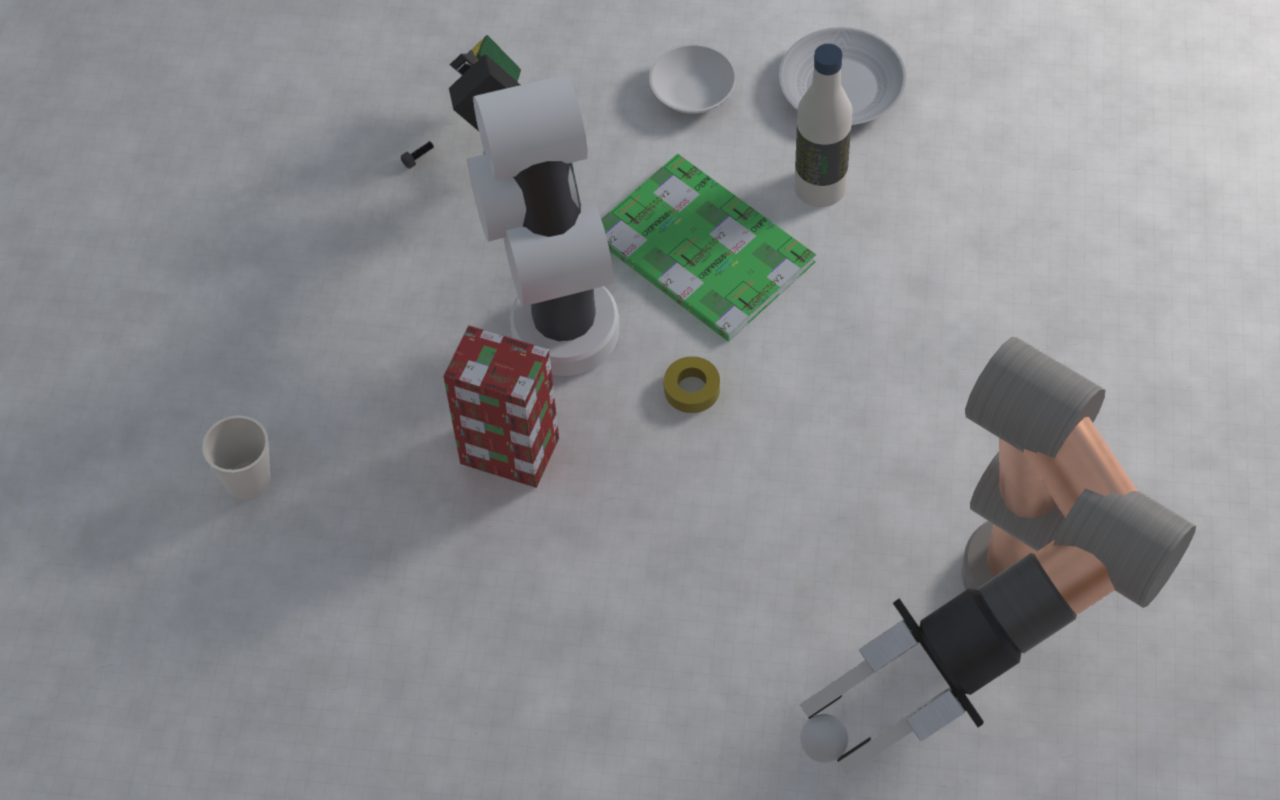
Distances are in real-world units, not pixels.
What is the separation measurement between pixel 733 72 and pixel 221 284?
0.643 meters

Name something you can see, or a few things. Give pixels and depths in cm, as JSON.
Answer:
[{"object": "bowl", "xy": [693, 78], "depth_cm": 270.7}, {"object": "plate", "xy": [861, 70], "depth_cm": 270.6}]

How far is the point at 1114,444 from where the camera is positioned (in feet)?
7.972

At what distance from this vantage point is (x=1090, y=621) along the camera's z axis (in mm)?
2321

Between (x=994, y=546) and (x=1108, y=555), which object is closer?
(x=1108, y=555)

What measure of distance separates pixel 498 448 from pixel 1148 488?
684 mm

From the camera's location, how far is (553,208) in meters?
2.346

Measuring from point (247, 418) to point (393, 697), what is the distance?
0.336 m

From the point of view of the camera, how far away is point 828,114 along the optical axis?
2.476m

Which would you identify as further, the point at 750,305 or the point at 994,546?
the point at 750,305

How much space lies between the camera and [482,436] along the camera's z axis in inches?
93.27

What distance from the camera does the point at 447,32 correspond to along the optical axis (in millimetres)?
2762

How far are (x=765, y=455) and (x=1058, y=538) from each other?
0.533 meters

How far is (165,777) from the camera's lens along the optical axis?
2.261m

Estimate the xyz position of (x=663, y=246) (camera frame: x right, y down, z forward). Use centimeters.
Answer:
(2.6, -17.3, 256.6)

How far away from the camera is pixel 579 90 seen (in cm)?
270.8

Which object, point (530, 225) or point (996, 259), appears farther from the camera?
point (996, 259)

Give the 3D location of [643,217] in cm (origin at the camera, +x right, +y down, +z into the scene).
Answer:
(0.4, -20.7, 258.8)
